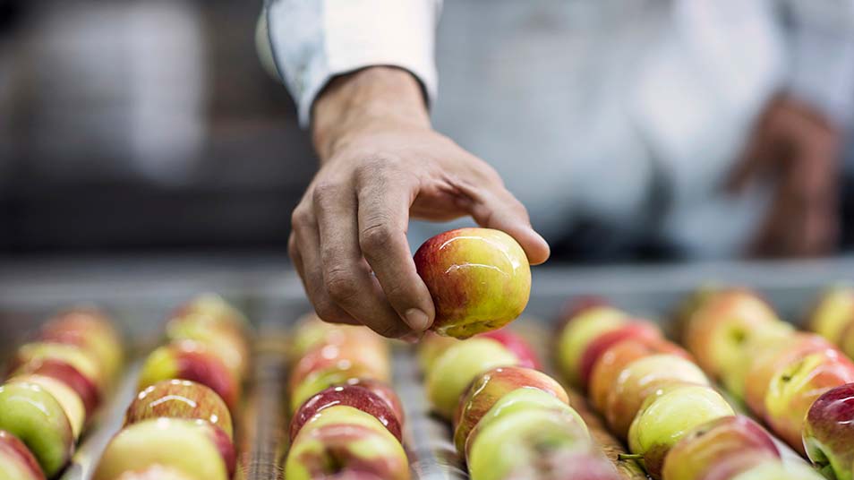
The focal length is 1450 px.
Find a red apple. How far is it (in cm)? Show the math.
Position in the image: (473, 279)
Endpoints: (424, 242), (519, 314)
Apparent span = √((519 − 424)² + (314 − 242)²) = 119 px
Actual span ≈ 7.0 cm
Distance from the camera = focal length × actual span / apparent span = 1450 × 7.0 / 119 = 85.3 cm
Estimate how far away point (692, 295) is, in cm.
124.7
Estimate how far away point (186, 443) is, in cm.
76.8
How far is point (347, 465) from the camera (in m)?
0.762
